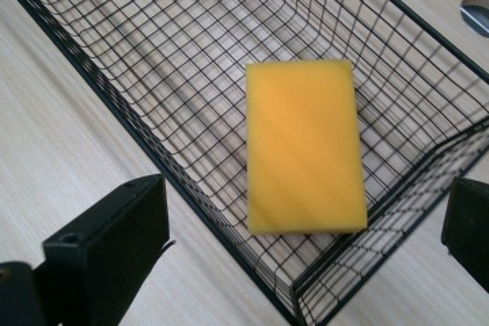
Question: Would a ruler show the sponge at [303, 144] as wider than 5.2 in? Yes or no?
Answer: no

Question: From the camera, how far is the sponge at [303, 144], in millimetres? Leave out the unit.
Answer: 165

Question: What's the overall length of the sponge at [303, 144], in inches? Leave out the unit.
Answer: 3.9

